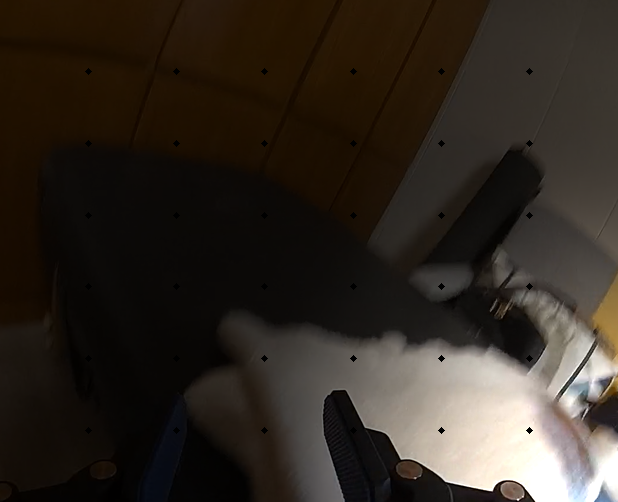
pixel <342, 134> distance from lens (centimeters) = 115
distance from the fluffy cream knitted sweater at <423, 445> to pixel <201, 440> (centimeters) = 16
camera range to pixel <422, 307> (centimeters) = 49
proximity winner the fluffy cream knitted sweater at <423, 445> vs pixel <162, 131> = fluffy cream knitted sweater at <423, 445>
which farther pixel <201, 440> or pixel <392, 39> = pixel <392, 39>
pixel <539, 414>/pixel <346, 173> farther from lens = pixel <346, 173>
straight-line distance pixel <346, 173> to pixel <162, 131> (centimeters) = 72
